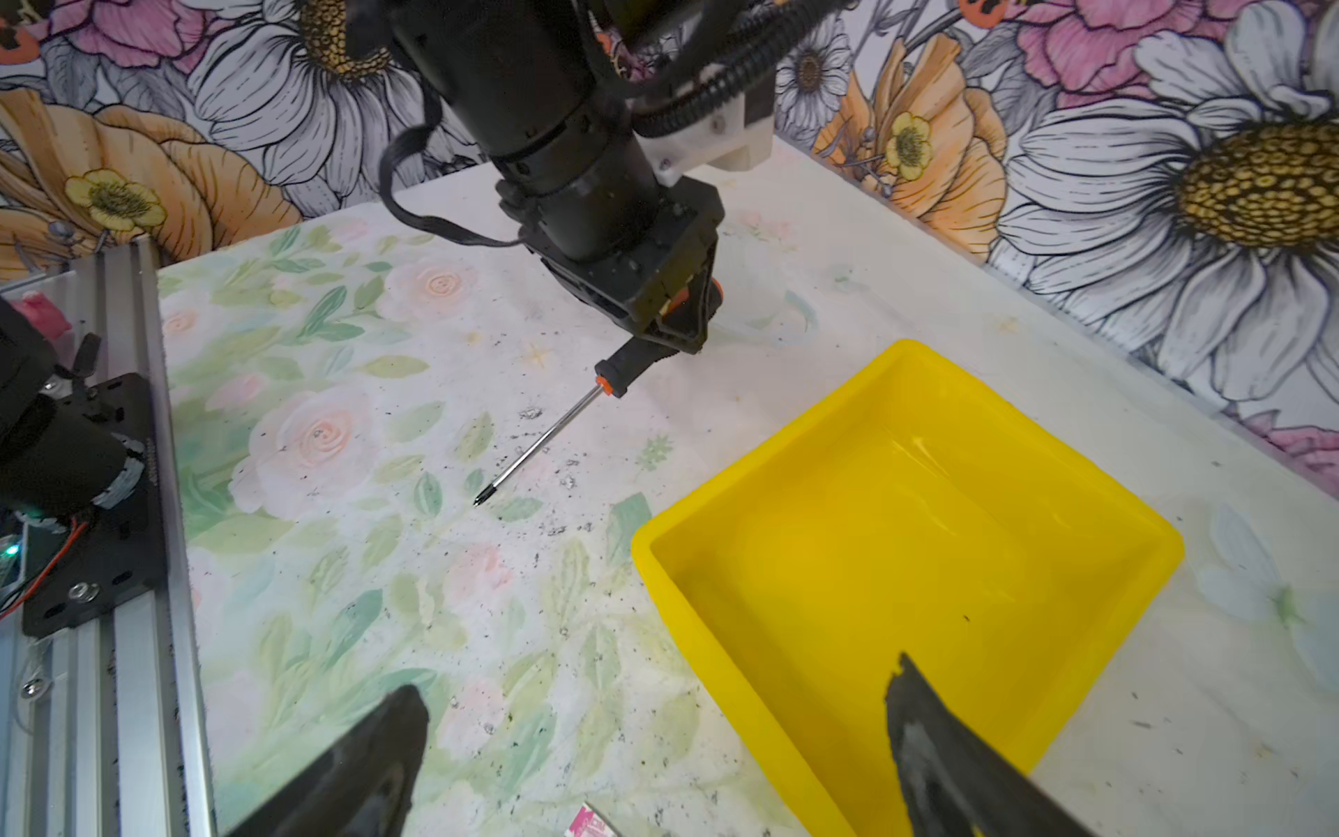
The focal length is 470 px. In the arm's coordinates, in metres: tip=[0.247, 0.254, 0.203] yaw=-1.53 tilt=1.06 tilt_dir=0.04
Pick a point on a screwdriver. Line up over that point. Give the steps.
Screwdriver: at (639, 353)
Where the gripper would land: (655, 750)
Offset right in the picture ≈ -0.008 m
Offset up in the picture ≈ 0.189 m
Picture right, in the arm's axes = (cos(yaw), sin(yaw)) = (cos(-1.53), sin(-1.53)) = (0.041, -0.999)
Picture up, in the arm's axes = (-sin(yaw), cos(yaw)) = (0.999, 0.041)
Move = offset right × picture right + offset up × picture up = -0.008 × (0.041, -0.999) + 0.189 × (0.999, 0.041) = (0.188, 0.016) m
New position = tip + move = (0.247, 0.254) + (0.188, 0.016) = (0.435, 0.270) m
Length of the move = √(0.188² + 0.016²) = 0.189 m
Lined up before moving (within 0.02 m)? 0.189 ≥ 0.02, so no
